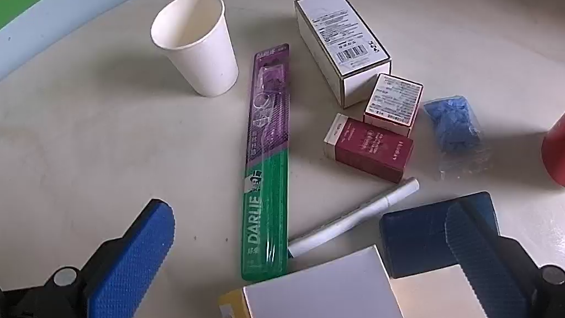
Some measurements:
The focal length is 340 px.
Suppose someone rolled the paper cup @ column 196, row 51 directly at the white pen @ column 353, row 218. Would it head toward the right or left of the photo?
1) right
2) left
1)
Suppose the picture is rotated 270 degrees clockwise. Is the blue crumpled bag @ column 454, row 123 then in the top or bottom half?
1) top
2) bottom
1)
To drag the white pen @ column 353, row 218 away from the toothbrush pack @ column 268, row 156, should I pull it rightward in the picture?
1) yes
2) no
1)
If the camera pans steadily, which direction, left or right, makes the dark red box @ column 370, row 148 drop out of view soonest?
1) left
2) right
1)
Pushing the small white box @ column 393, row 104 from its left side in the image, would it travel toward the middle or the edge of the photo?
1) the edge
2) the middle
1)
